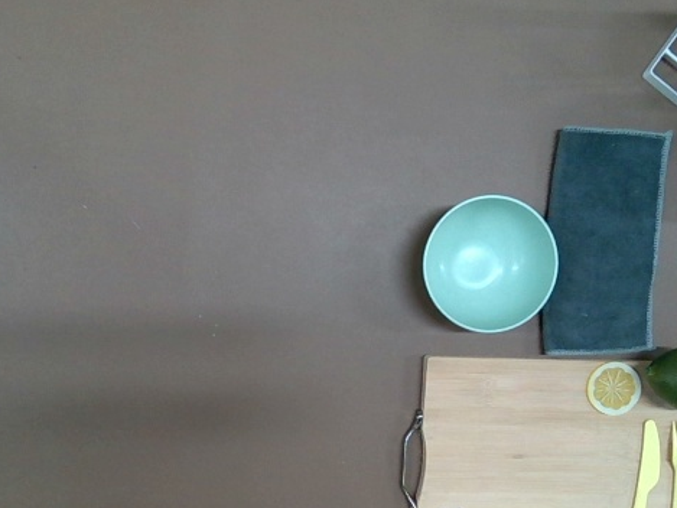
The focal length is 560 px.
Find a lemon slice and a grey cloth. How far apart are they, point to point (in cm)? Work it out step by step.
Lemon slice: pixel (614, 386), depth: about 59.6 cm
Grey cloth: pixel (611, 171), depth: about 58.5 cm
Offset in the image plane: about 22.8 cm
Depth offset = 59.6 - 58.5 = 1.1 cm
Total distance = sqrt(offset in the image plane^2 + depth offset^2) = sqrt(22.8^2 + 1.1^2) = 22.8 cm
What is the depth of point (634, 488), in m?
0.61
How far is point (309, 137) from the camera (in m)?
0.57
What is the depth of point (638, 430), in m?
0.60
